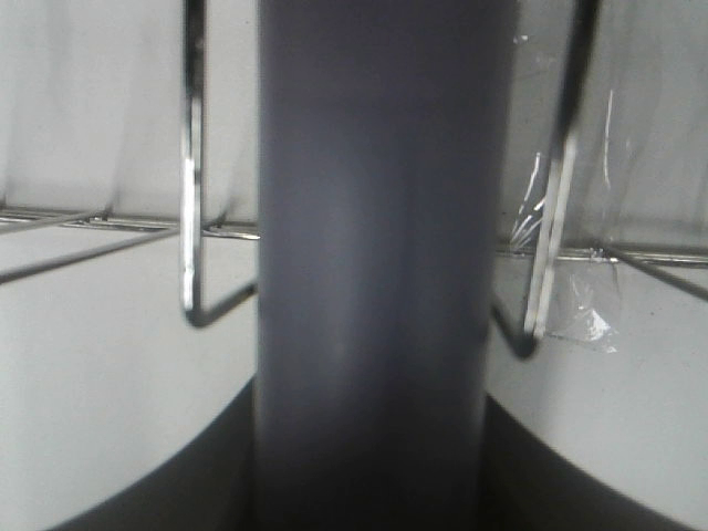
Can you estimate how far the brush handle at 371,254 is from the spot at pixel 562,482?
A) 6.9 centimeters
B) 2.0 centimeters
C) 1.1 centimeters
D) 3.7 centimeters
D
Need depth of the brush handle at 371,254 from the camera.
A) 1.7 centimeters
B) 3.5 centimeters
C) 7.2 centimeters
C
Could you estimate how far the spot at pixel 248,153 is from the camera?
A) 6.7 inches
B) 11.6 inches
A
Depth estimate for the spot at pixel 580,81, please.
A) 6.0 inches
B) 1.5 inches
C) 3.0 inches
A
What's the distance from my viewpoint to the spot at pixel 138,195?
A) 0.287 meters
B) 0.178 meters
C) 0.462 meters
B
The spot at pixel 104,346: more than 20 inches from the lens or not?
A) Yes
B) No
B
